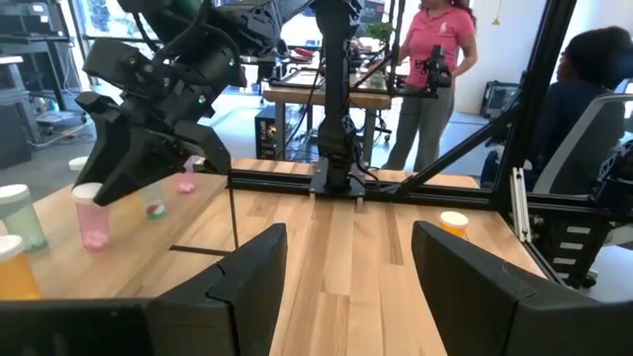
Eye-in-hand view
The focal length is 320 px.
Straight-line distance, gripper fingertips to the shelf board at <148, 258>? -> Close to 0.266 metres.
